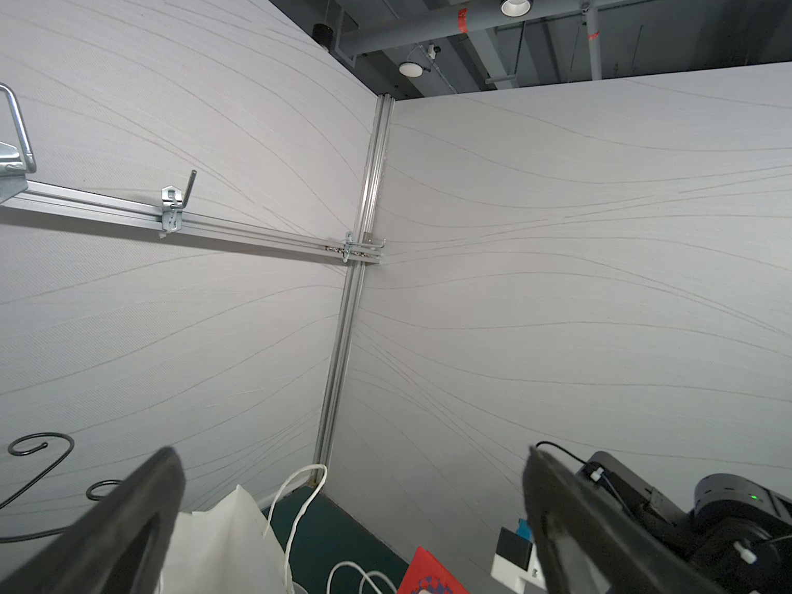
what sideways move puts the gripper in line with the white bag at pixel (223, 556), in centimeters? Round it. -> Left by 15 centimeters
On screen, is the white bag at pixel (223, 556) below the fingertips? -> Yes
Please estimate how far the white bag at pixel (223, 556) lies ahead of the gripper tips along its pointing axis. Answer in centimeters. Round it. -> About 16 centimeters
